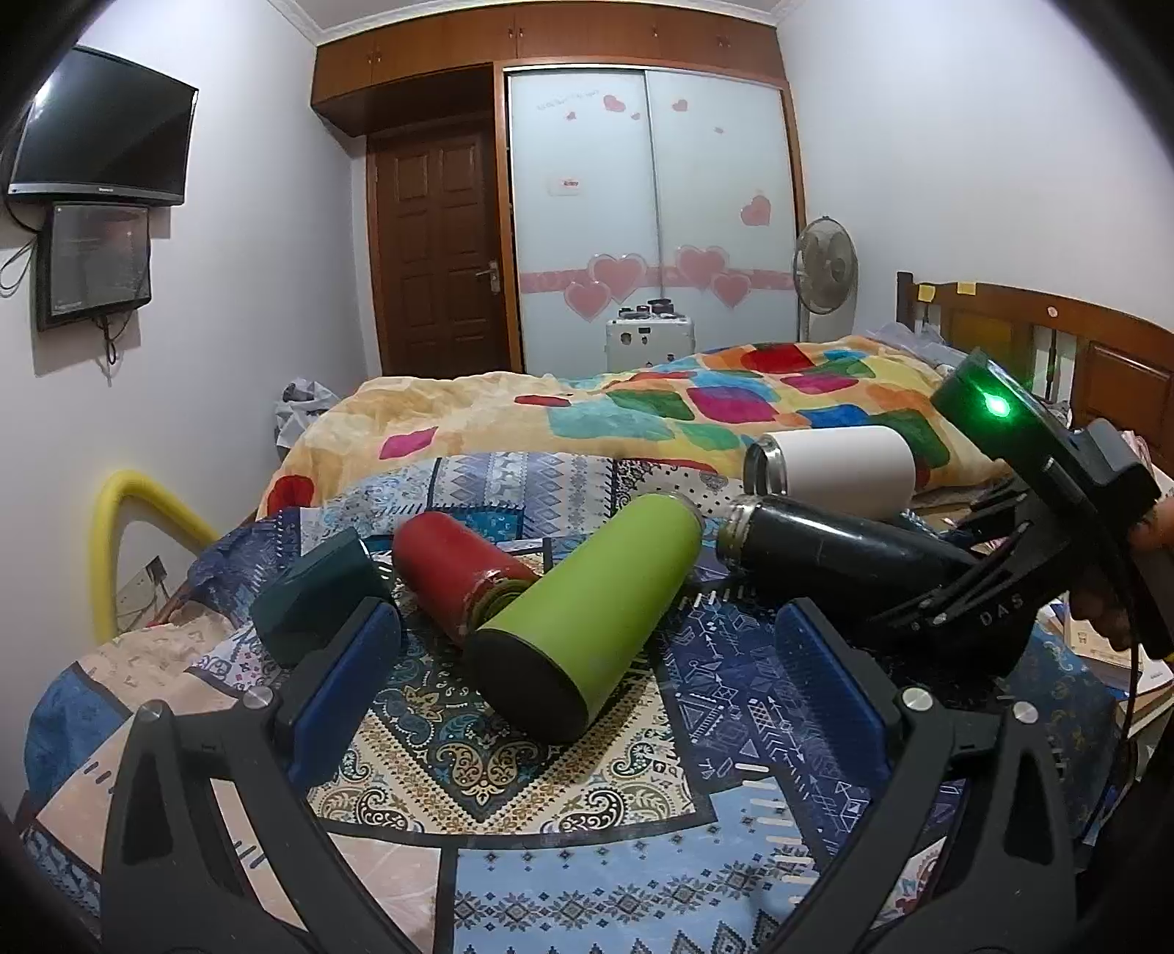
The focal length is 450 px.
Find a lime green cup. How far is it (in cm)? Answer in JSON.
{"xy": [548, 660], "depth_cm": 15.9}
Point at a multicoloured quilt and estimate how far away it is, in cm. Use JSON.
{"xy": [695, 412], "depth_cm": 77.2}
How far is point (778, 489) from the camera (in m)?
0.303
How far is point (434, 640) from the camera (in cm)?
25.5
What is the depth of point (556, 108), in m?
1.661
